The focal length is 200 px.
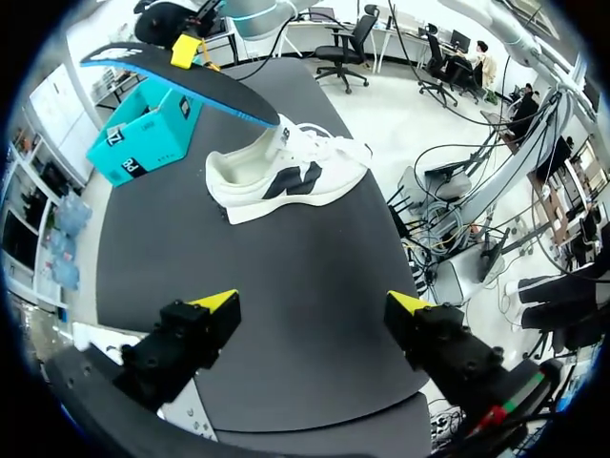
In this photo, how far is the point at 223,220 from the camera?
0.336m

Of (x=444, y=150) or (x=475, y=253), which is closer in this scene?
(x=475, y=253)

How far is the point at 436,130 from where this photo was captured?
1.673 meters

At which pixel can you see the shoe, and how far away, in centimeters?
(287, 172), 28.1 centimeters

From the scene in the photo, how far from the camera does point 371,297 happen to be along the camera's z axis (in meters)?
0.284

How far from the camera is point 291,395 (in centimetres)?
21.7

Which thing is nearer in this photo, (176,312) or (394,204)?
(176,312)

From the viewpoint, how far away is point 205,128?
454 mm

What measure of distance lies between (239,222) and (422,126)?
7.016ft

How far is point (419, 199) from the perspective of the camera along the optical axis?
943 millimetres

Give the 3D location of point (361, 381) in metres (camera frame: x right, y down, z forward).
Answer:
(0.078, 0.235, 0.227)

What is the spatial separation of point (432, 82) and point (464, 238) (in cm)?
308.2

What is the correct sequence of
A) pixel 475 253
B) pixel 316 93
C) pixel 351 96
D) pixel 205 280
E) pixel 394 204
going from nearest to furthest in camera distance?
1. pixel 205 280
2. pixel 316 93
3. pixel 475 253
4. pixel 394 204
5. pixel 351 96

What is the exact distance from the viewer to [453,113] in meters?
1.903

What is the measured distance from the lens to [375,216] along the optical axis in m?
0.344

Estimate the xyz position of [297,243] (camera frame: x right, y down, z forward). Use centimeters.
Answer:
(-1.9, 3.1, 32.0)

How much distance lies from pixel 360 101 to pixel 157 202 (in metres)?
2.107

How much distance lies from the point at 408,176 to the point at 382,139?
0.737 m
